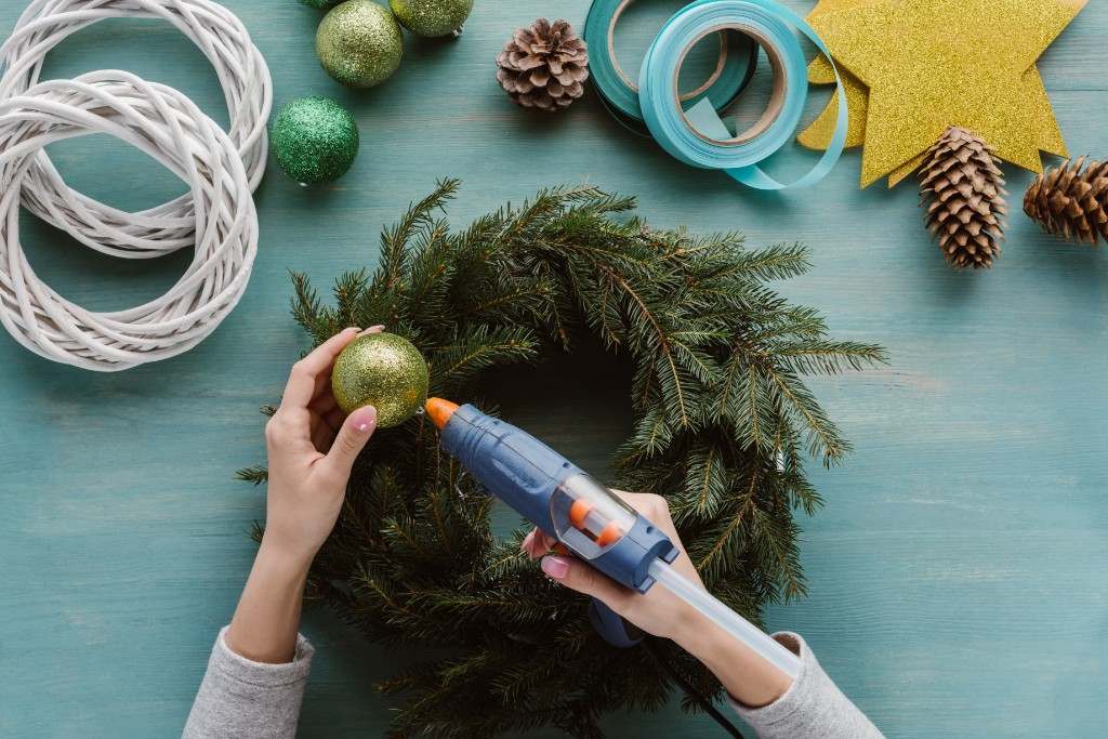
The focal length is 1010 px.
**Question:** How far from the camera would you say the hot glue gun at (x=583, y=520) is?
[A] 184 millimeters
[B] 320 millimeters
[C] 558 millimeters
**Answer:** C

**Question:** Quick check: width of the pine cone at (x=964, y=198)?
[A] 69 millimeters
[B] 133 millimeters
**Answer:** A

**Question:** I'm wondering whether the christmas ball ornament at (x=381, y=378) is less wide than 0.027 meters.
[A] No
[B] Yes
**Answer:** A

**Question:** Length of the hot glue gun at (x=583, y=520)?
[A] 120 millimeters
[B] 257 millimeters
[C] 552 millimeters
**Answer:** B

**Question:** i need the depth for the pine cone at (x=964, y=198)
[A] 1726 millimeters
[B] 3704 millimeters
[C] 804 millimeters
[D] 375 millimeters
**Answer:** C

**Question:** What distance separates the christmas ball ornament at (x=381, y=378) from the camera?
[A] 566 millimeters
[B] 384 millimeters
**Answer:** A

